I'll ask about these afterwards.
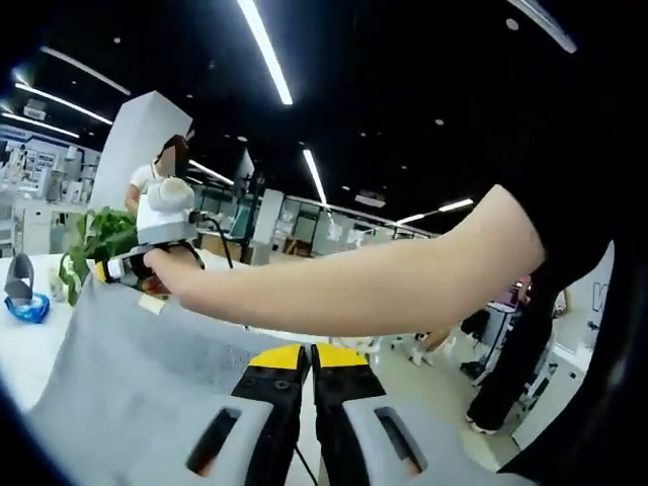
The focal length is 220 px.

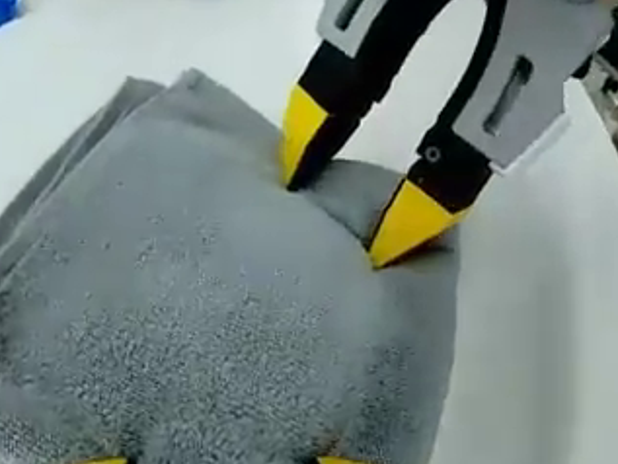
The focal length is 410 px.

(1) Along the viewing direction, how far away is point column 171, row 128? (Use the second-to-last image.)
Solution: 2.45 m
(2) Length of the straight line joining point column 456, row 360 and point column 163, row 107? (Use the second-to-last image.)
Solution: 5.54 m
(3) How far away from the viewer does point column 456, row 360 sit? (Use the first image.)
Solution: 2.08 m
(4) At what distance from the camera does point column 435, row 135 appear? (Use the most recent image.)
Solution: 0.13 m
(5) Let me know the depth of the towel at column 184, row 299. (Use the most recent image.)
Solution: 0.13 m
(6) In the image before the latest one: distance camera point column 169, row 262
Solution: 0.18 m
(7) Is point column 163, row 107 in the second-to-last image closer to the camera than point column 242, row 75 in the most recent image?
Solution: Nope
